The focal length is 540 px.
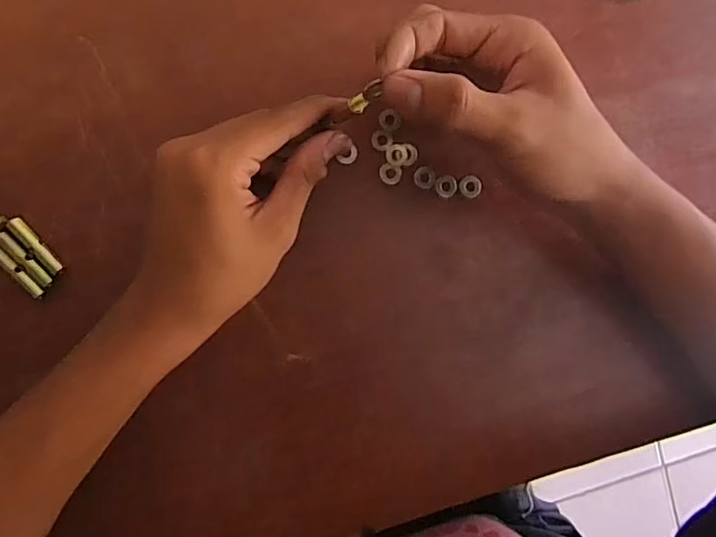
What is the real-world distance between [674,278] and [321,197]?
206mm

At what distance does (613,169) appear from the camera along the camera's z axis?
0.259 m

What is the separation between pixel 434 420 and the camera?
13.18 inches

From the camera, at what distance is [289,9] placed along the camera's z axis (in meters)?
0.318

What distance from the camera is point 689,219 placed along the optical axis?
27.6cm

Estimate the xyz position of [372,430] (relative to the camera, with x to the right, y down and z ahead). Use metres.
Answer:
(0.009, 0.100, 0.330)

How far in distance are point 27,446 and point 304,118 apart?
205 mm

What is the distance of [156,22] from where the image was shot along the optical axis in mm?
309

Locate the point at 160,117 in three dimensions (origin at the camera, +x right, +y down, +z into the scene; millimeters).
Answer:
(-113, -86, 307)

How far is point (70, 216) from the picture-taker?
30.1 centimetres

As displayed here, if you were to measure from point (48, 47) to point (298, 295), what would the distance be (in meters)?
0.196

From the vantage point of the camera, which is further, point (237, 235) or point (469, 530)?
point (469, 530)

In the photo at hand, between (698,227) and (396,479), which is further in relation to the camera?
(396,479)

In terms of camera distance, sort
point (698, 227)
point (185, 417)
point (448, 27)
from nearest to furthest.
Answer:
point (448, 27) < point (698, 227) < point (185, 417)

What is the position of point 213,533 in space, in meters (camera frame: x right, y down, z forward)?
(-0.084, 0.154, 0.311)

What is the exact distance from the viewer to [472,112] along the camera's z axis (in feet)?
0.769

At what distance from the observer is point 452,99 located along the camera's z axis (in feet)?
0.765

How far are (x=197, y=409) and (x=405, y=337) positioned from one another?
0.428 feet

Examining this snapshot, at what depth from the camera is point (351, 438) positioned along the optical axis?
327 millimetres

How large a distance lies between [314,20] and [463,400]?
0.818 feet

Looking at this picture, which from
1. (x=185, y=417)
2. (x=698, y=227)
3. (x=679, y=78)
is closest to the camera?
(x=698, y=227)

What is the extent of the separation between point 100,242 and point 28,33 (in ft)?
0.400
